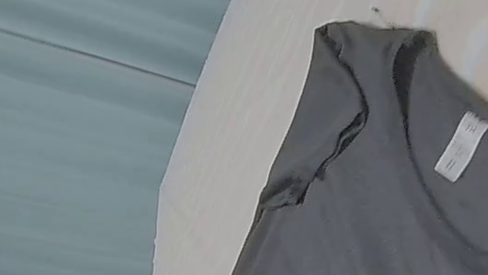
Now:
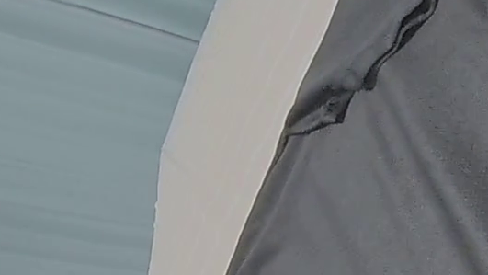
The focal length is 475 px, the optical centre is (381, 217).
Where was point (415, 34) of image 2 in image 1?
[350, 144]
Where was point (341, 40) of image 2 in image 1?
[300, 136]
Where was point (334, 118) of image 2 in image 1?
[295, 200]
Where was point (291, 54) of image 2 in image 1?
[268, 131]
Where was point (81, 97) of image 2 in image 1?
[82, 135]
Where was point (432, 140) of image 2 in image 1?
[355, 234]
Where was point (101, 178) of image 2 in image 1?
[102, 212]
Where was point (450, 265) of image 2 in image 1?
out of view
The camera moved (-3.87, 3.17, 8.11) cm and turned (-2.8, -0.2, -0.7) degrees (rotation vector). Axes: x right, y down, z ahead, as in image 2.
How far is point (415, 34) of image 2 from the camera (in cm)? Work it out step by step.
In image 1: (350, 144)
Lens distortion: too large to triangulate
Estimated depth ≈ 24.8 cm
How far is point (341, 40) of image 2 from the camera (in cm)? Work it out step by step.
In image 1: (300, 136)
Lens distortion: too large to triangulate
Estimated depth ≈ 31.4 cm
